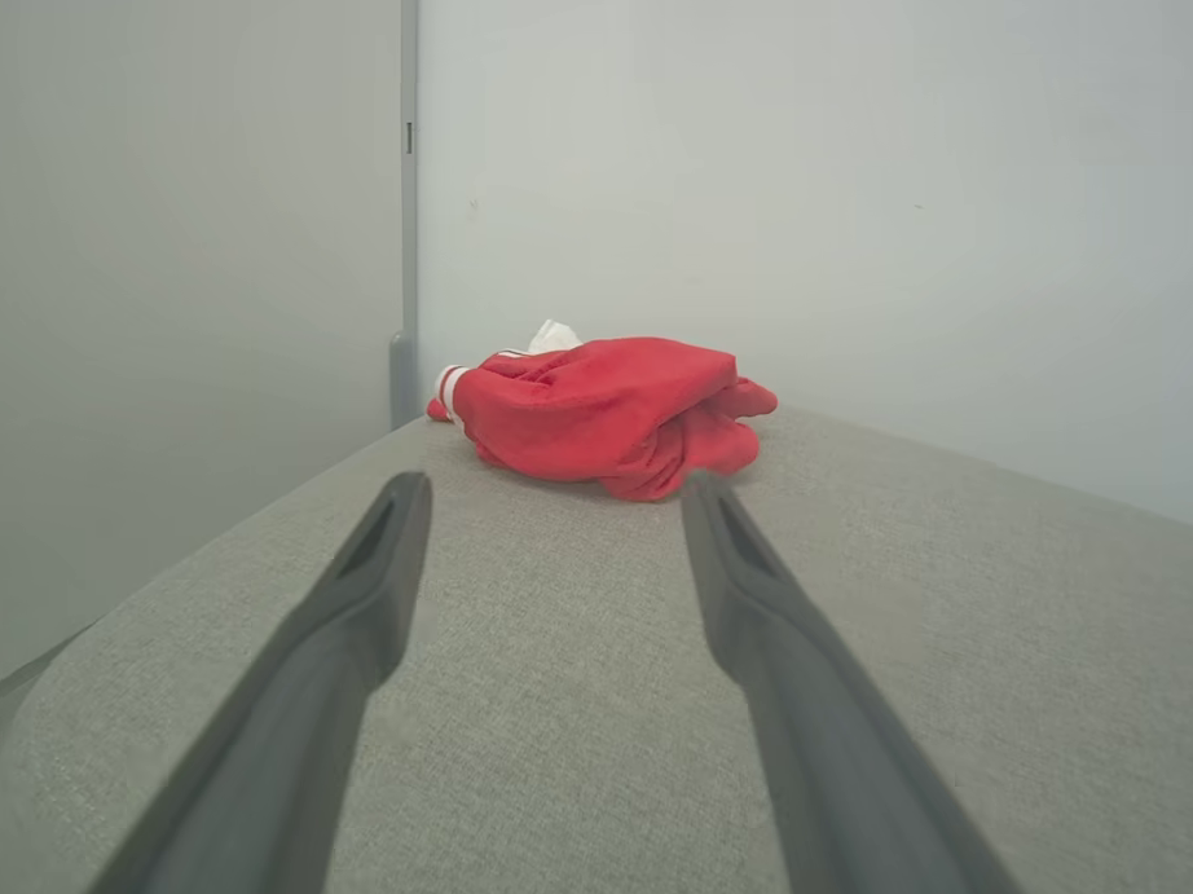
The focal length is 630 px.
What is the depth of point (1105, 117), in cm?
50.0
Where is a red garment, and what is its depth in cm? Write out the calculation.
Position in the image: (613, 412)
Endpoints: (446, 371), (757, 445)
Size in pixels = √((757 − 446)² + (445 − 371)²) = 320 px
Physical size ≈ 19.4 cm
Depth = focal length × physical size / size in pixels = 630 × 19.4 / 320 = 38.2 cm
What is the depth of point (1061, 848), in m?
0.214
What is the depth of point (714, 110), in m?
0.642
